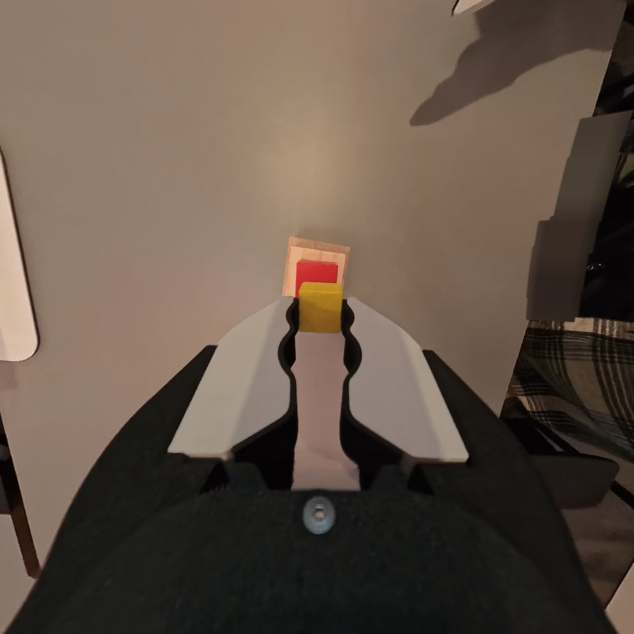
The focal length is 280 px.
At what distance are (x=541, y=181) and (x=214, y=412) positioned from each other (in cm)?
33.5

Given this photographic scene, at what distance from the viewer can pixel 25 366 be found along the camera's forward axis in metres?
0.31

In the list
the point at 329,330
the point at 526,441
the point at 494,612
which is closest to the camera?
the point at 494,612

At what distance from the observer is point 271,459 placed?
0.239ft

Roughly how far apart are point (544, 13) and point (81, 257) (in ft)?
1.50

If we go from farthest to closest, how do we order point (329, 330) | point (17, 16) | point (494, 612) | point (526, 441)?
point (526, 441) > point (17, 16) > point (329, 330) > point (494, 612)

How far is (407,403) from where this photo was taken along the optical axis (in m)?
0.07

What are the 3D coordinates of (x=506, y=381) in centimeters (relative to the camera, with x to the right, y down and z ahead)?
(21.5, 7.4, 31.2)

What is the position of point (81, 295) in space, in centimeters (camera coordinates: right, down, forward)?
(-24.0, -2.1, 29.3)

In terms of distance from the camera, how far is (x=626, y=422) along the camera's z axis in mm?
298

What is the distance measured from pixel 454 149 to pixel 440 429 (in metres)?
0.27

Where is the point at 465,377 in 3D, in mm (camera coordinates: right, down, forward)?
(167, 68, 312)

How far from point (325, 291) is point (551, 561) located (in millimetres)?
102

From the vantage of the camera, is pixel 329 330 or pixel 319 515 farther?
pixel 329 330

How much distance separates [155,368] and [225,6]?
1.095 feet

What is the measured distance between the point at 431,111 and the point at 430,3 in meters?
0.07

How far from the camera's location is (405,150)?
0.834ft

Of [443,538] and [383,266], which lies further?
[383,266]

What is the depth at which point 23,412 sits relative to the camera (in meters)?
0.33

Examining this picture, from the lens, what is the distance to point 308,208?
268 mm

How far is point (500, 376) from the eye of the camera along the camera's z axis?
311 mm

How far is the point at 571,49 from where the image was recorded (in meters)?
0.23

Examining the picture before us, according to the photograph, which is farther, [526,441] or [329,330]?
[526,441]
